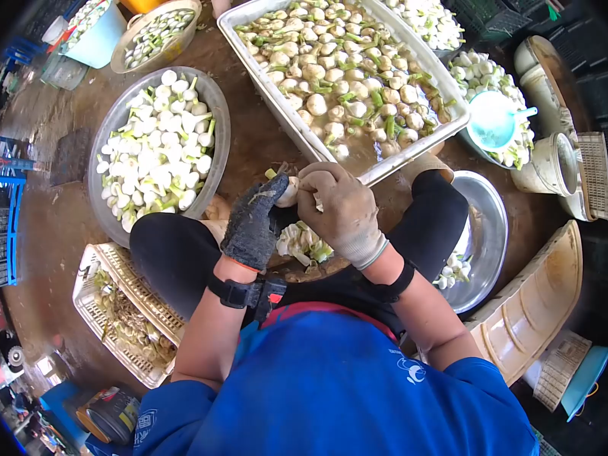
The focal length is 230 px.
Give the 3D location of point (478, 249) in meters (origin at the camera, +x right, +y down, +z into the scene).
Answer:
(0.832, 0.093, 0.882)

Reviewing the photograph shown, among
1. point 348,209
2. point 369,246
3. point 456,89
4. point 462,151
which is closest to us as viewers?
point 348,209

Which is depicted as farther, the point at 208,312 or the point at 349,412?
the point at 208,312

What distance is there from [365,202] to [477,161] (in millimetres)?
1038

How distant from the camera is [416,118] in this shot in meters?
0.55

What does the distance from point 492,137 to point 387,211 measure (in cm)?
57.3

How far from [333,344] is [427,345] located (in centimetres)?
16.2

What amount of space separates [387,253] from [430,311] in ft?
0.35

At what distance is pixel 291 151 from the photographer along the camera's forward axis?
0.84 m

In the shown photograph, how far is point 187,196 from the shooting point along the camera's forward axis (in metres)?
0.69

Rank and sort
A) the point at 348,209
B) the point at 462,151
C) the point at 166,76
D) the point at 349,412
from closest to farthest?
1. the point at 349,412
2. the point at 348,209
3. the point at 166,76
4. the point at 462,151

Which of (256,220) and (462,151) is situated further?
(462,151)

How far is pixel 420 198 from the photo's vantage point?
1.661ft

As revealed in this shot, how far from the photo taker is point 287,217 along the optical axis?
0.34 meters

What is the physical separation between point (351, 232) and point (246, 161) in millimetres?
698

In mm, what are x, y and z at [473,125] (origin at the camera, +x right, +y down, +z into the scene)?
(618, -388, 625)

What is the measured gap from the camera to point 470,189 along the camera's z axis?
2.637 feet

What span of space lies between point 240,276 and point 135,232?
284 millimetres

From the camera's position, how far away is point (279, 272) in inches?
32.87

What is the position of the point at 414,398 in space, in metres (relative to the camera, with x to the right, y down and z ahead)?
(0.105, 0.162, 0.159)

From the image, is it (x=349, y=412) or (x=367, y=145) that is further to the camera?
(x=367, y=145)

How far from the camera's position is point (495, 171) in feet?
2.94

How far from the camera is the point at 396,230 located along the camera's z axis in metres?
0.50
